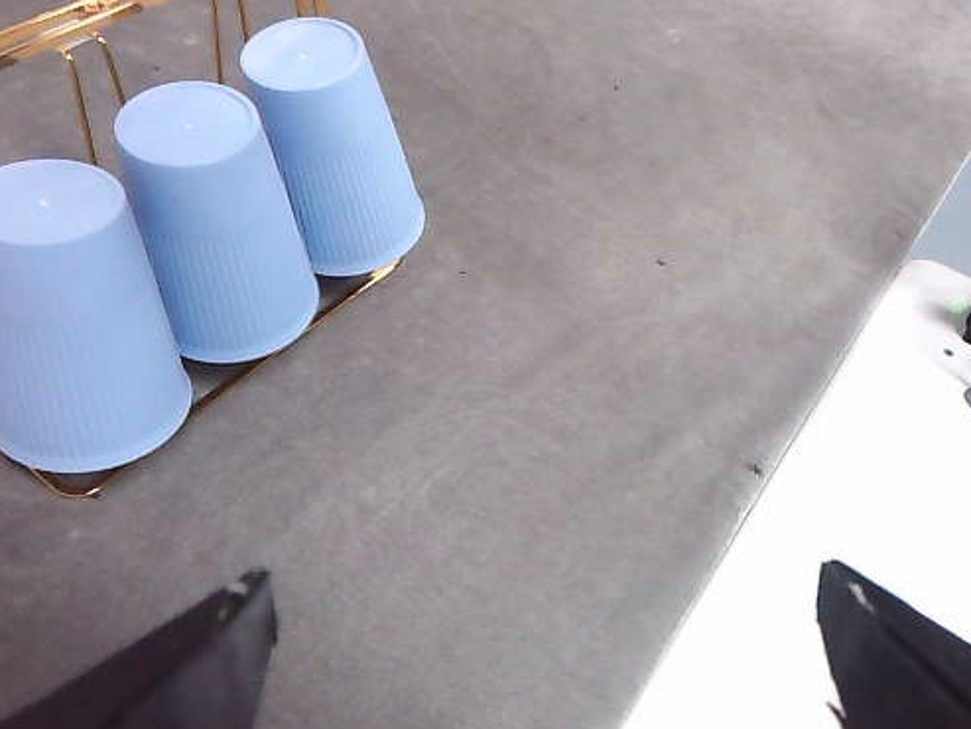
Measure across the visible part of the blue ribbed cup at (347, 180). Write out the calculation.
Actual span ~ 12.4 cm
Edges: (291, 20), (378, 267)
Span in the image = sqrt((378 - 291)**2 + (267 - 20)**2) = 262 px
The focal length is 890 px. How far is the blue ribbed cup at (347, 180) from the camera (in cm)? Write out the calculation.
Depth = focal length * actual span / span in the image = 890 * 12.4 / 262 = 42.1 cm
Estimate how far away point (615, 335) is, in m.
0.53
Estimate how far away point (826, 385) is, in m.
0.53
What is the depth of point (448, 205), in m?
0.58
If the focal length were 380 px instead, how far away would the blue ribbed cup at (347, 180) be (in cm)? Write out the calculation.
Depth = focal length * actual span / span in the image = 380 * 12.4 / 262 = 18.0 cm
